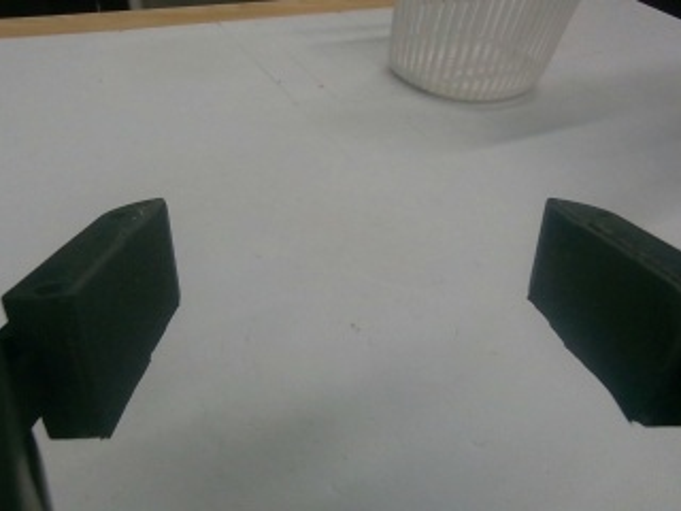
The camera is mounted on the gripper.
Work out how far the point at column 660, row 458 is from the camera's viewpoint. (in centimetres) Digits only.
16.4
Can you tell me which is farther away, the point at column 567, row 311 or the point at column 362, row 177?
point at column 362, row 177
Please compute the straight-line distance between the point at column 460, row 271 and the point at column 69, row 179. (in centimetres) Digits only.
19.8
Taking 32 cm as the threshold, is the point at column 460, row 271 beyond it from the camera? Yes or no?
no
